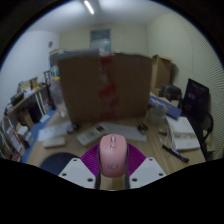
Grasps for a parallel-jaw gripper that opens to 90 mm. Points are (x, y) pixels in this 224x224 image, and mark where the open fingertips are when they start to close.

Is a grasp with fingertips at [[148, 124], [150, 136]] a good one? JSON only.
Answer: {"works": false, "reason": "slips"}

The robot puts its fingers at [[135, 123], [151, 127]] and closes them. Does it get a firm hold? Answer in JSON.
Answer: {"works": false, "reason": "slips"}

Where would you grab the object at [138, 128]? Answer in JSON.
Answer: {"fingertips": [[134, 127], [150, 131]]}

